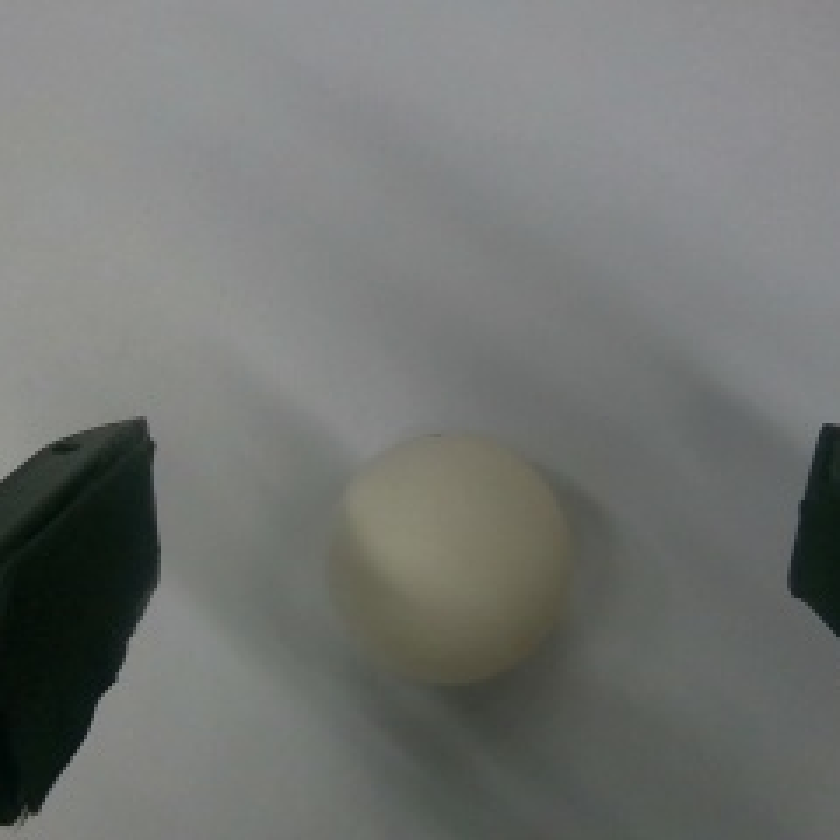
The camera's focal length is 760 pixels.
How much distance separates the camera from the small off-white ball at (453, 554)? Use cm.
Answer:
11.0 cm
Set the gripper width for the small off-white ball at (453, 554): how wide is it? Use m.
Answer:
0.039 m
